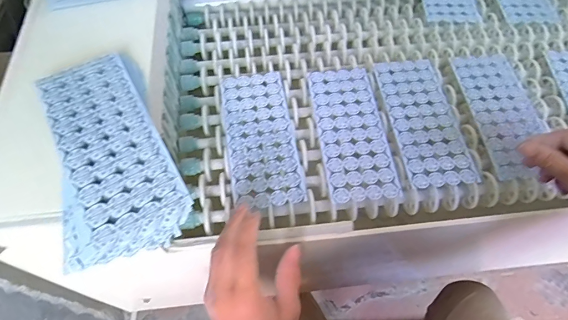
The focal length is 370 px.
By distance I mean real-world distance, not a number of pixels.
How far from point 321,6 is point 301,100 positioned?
201mm

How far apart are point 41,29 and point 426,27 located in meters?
0.54

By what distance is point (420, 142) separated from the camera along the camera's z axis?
0.46 m

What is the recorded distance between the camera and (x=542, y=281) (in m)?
1.28

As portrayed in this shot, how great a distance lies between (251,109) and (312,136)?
87 millimetres

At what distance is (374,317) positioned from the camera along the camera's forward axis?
49.10 inches

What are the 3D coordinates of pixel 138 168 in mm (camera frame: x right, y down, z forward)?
(-124, 7, 312)

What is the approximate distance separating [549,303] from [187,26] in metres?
1.44

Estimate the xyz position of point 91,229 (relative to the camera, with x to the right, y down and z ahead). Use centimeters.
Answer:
(-15.0, 5.4, 28.6)

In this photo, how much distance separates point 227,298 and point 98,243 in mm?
111

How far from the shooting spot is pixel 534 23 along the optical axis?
585 mm

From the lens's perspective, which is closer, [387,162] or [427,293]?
[387,162]

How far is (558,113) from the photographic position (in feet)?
1.62

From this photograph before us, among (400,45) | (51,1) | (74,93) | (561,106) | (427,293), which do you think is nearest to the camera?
(74,93)

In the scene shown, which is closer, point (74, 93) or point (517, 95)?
point (74, 93)

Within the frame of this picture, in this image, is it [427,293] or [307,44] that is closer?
[307,44]

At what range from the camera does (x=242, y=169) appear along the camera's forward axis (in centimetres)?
43.4

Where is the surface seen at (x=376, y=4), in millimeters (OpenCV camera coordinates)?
(158, -266, 627)

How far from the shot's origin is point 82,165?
1.029 ft

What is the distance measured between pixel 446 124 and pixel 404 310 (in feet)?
3.28

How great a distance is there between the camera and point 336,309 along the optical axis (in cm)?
122.8

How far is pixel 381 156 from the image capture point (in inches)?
17.48

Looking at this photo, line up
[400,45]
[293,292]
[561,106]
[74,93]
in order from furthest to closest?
[400,45]
[561,106]
[74,93]
[293,292]
